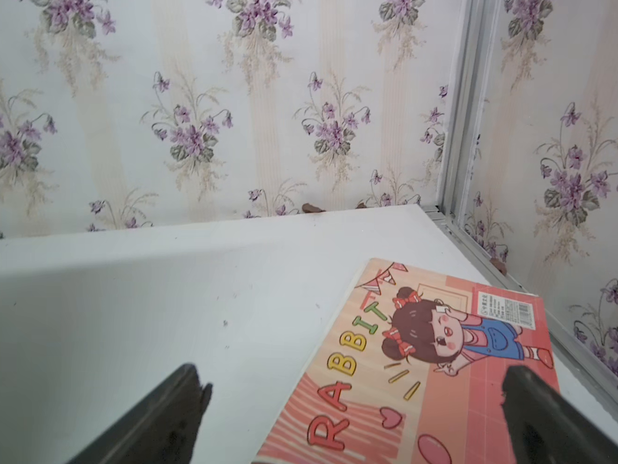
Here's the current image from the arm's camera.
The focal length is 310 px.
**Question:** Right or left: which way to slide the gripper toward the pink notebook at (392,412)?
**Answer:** right

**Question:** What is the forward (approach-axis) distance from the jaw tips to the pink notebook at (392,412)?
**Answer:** 7.8 cm

